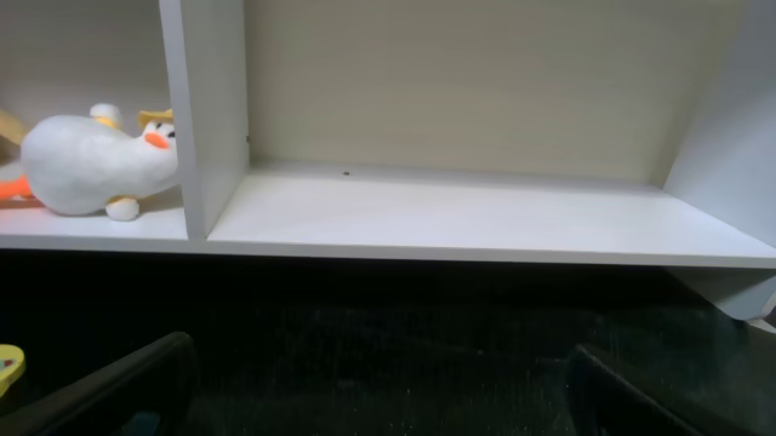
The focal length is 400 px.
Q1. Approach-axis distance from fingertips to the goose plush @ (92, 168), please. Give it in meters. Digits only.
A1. 0.194

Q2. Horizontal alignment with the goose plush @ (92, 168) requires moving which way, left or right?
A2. left

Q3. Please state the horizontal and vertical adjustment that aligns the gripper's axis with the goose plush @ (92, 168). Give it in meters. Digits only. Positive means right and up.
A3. [-0.218, -0.028]

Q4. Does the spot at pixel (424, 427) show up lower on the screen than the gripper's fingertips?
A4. yes

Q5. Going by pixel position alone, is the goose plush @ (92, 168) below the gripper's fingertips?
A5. no

